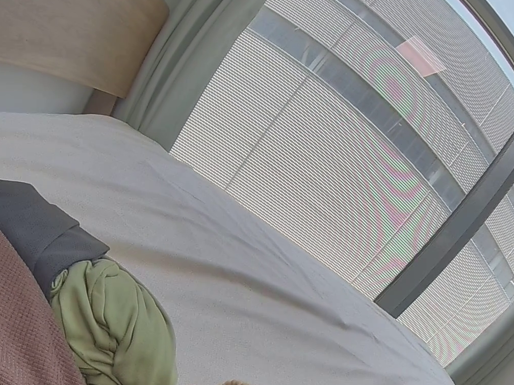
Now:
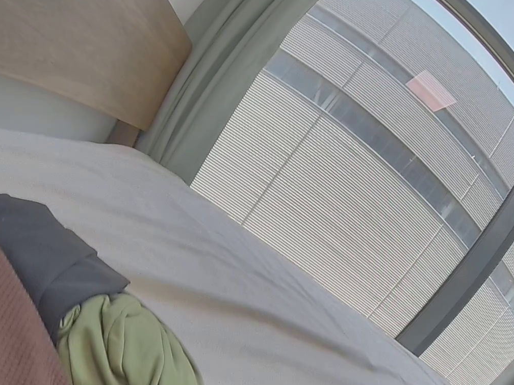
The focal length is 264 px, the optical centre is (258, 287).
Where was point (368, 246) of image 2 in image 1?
[348, 210]
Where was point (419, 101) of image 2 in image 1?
[410, 65]
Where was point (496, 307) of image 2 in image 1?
[479, 273]
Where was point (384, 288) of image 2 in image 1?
[364, 252]
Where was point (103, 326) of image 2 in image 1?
[87, 285]
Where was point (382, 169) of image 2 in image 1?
[363, 134]
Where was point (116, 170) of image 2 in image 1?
[94, 141]
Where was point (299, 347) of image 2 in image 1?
[269, 305]
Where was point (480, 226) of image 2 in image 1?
[465, 191]
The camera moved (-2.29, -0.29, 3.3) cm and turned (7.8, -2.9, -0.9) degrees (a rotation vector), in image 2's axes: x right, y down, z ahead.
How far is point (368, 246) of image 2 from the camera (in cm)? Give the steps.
Match in image 1: (348, 210)
Lens distortion: too large to triangulate
Depth ≈ 119.5 cm
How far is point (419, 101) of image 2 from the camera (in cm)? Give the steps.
Match in image 1: (410, 65)
Lens distortion: too large to triangulate
Depth ≈ 95.1 cm
